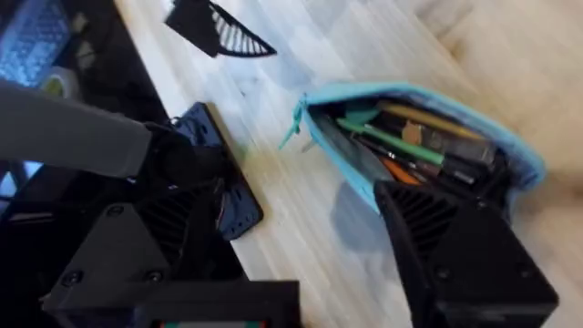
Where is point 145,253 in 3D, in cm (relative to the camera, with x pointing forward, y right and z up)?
(12.0, -5.4, -3.4)

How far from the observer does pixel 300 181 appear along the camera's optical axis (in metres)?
0.418

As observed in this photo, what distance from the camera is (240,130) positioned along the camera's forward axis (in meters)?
0.465

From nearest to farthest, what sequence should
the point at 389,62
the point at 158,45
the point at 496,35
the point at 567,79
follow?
the point at 567,79 < the point at 496,35 < the point at 389,62 < the point at 158,45

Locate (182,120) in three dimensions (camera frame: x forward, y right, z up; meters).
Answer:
(0.501, -0.169, 0.058)

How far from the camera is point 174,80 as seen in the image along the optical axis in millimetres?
531

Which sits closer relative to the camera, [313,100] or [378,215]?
[313,100]

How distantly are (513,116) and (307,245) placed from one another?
26.0cm

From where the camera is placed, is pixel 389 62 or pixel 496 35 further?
pixel 389 62

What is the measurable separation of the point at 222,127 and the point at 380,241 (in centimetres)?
26.6

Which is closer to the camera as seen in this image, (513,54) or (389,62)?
(513,54)

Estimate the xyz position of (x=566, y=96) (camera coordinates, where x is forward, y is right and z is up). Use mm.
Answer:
(299, 243, 57)

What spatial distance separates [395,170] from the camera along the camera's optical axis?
1.104ft

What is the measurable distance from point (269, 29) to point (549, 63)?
0.318 m

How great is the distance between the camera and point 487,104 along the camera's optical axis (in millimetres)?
327

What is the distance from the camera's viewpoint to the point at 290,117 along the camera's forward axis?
1.407 feet

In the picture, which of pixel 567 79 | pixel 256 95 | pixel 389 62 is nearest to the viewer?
pixel 567 79

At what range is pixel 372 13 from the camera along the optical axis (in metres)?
0.388

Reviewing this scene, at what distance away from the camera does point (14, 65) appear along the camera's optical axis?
26.71 inches

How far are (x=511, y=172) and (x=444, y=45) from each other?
147 mm

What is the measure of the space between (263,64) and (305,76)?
0.224 ft

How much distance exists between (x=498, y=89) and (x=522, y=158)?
0.089m

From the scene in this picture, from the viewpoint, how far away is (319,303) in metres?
0.402
